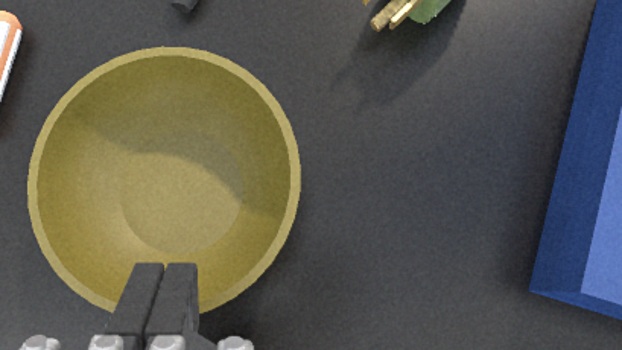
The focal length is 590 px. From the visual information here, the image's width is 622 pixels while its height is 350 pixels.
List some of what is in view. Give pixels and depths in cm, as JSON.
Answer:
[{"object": "bowl", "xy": [165, 175], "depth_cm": 20.7}]

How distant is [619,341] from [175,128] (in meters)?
0.16

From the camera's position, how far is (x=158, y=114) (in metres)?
0.21

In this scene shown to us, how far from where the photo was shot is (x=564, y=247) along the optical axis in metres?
0.18

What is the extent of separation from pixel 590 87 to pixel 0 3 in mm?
219

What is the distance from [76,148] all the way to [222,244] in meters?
0.06

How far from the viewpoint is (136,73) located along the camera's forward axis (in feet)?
0.63

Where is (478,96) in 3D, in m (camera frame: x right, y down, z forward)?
(0.059, -0.028, 0.216)

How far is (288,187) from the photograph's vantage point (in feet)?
0.60

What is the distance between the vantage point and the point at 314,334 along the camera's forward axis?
201 mm

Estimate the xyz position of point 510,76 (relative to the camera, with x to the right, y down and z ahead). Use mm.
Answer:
(71, -35, 217)

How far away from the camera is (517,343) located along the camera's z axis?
20.1 centimetres

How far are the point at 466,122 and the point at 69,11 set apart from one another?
156mm

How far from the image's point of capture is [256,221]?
0.649 ft

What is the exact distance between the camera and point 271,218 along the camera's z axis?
19.1 centimetres
